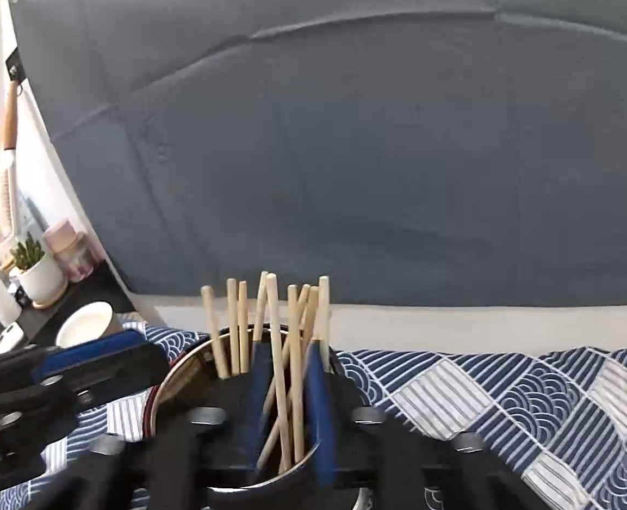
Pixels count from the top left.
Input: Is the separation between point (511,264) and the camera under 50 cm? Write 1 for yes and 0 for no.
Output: 1
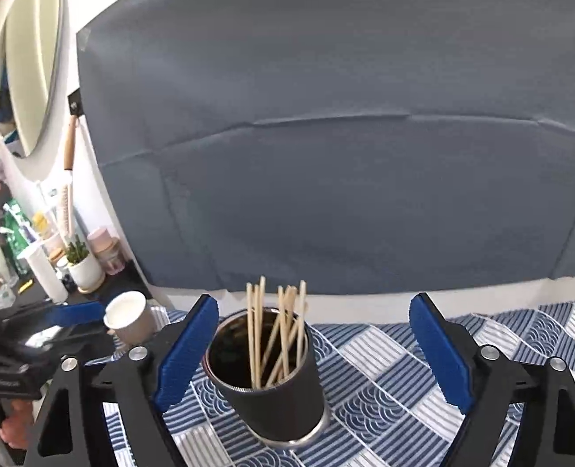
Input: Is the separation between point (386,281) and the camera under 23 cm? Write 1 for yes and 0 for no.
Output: 0
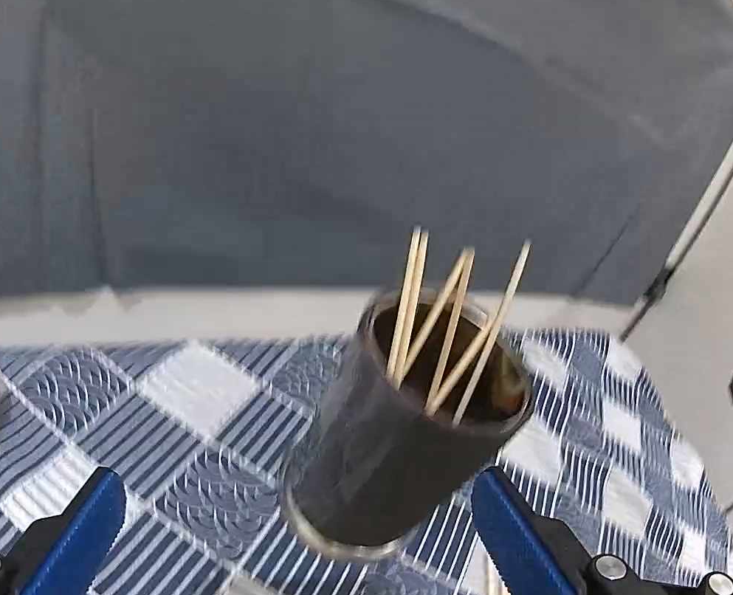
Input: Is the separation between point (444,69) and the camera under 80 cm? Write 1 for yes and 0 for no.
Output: 1
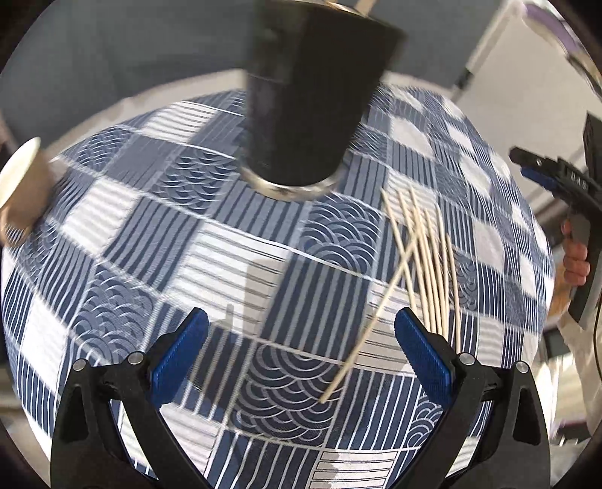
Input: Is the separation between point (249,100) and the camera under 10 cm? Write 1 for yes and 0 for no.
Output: 0
